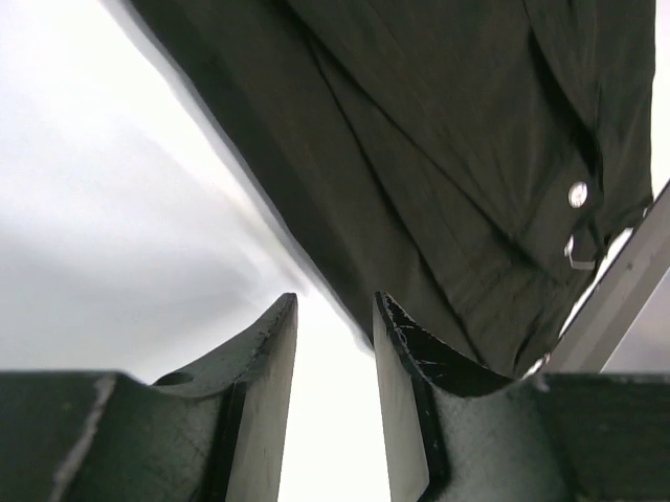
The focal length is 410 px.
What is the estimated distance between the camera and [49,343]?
4.65 inches

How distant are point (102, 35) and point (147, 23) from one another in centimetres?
1.2

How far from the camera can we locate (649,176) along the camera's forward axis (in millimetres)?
325

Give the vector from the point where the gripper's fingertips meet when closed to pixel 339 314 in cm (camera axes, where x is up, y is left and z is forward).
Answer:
(-1.3, -0.3, 3.4)

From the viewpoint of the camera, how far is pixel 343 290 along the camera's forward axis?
17.9 cm

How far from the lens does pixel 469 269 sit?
222mm

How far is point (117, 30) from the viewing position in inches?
4.15

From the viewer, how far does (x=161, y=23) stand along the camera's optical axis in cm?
10.8

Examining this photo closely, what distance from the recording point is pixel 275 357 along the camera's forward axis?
10.1 cm

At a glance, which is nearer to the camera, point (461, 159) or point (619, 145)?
point (461, 159)

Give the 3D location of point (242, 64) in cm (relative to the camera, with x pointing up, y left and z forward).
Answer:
(5.4, 2.8, 12.1)

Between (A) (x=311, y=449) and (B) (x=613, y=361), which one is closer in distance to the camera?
(A) (x=311, y=449)

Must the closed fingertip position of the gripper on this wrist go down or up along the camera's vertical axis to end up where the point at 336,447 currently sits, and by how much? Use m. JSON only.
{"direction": "down", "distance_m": 0.087}

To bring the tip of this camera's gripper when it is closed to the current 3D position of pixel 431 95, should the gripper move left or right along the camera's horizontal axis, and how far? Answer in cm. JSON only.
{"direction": "right", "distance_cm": 4.0}

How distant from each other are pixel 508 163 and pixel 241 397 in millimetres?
187

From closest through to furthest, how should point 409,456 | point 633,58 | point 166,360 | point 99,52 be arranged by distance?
point 409,456 < point 99,52 < point 166,360 < point 633,58

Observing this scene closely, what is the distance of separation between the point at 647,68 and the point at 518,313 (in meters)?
0.179

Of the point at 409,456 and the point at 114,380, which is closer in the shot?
the point at 114,380

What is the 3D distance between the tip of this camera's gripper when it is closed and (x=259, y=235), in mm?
34

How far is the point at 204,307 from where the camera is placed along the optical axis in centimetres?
14.3

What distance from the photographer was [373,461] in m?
0.235

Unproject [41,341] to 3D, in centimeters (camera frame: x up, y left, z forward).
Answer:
(-2.8, 8.5, 11.7)

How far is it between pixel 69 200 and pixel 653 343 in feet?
2.031

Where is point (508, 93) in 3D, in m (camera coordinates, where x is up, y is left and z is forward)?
(0.072, -0.081, 0.192)

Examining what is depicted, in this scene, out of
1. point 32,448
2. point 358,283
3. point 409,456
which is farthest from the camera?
point 358,283

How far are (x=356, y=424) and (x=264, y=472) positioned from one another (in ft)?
0.447

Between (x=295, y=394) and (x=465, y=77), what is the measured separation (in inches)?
6.11
